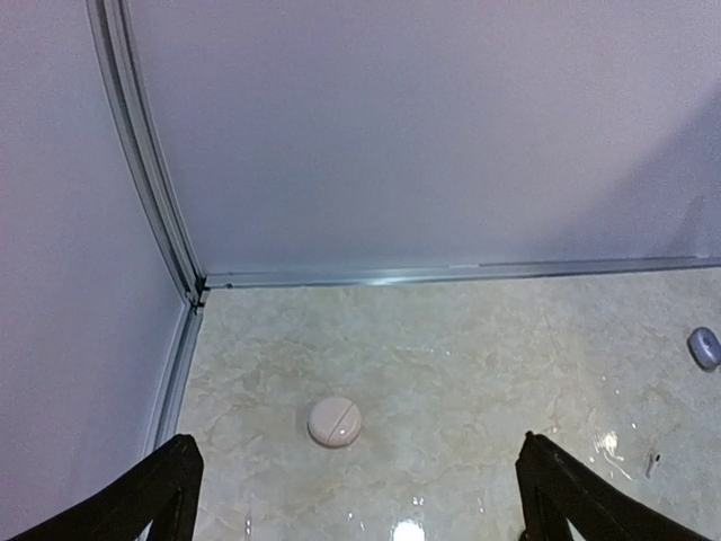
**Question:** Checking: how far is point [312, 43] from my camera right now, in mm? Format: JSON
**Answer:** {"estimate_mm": 322}

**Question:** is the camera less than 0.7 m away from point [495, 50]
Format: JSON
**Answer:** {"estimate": true}

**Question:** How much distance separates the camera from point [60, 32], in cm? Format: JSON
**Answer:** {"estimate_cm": 21.6}

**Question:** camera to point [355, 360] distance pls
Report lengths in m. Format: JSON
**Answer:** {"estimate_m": 0.402}

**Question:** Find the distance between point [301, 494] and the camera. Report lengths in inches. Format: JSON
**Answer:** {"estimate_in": 11.7}

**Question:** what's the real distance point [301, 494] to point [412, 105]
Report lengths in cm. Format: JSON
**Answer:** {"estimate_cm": 39.0}

